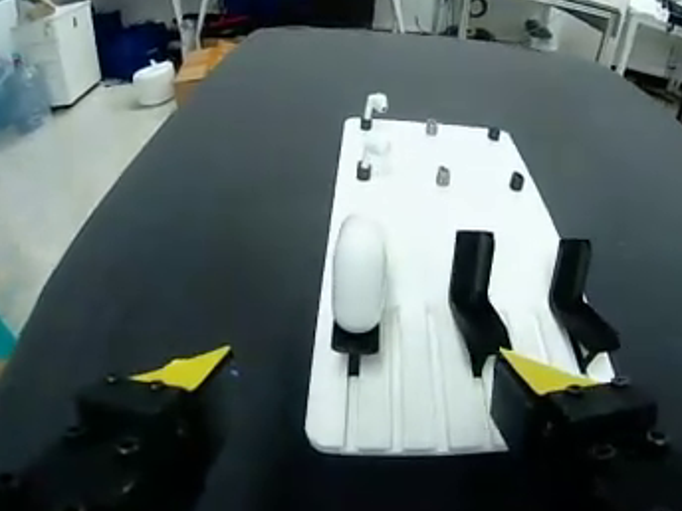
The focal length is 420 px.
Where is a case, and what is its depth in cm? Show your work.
Location: (359, 272)
Endpoints: (358, 214), (358, 333)
Span in pixels = 333 - 214 = 119 px
True span ≈ 5.2 cm
Distance = focal length · true span / span in pixels = 420 · 5.2 / 119 = 18.4 cm
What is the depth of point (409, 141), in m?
0.363
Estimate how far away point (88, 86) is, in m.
2.232
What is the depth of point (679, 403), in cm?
17.2
